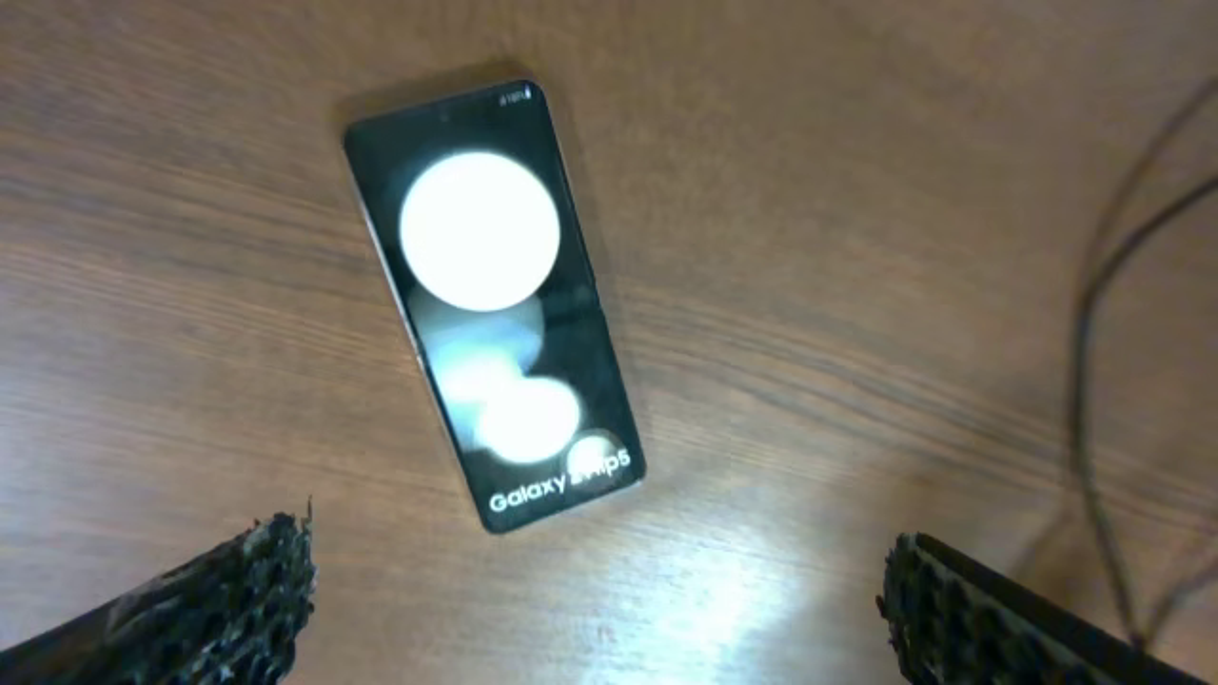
Input: Set the gripper width for the phone: how wide is it?
(a) 7 cm
(b) 14 cm
Output: a
Input: The phone — real length?
(a) 75 cm
(b) 16 cm
(c) 35 cm
(d) 8 cm
Output: b
